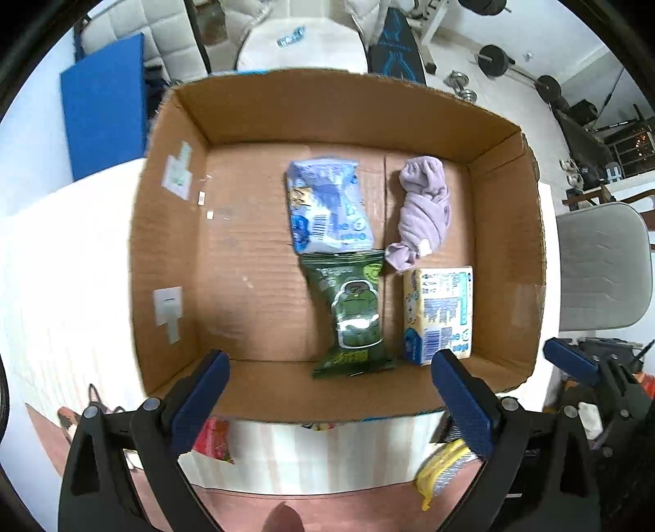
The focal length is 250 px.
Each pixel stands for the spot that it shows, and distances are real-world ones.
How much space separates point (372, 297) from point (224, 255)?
16.9 cm

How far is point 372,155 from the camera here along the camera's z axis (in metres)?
0.28

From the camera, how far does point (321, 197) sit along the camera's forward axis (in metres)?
0.25

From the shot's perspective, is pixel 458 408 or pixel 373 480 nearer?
pixel 458 408

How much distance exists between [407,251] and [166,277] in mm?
232

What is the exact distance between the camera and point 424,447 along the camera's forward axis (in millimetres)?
313

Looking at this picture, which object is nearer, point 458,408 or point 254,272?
point 458,408

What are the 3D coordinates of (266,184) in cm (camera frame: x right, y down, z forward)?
(-7.8, -10.1, 26.5)

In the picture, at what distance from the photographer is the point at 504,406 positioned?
61 millimetres

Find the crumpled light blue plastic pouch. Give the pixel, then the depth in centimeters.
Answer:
(327, 204), 25.4 centimeters

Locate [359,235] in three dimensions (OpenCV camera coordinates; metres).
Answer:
(0.025, -0.039, 0.254)

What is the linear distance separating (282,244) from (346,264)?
0.08 metres

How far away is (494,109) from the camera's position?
43.49 inches

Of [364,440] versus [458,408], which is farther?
[364,440]

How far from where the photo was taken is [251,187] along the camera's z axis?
0.864ft

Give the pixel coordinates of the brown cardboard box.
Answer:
(508, 262)

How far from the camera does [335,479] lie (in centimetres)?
29.6

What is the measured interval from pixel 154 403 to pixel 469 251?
327mm

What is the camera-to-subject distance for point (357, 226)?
0.835 feet
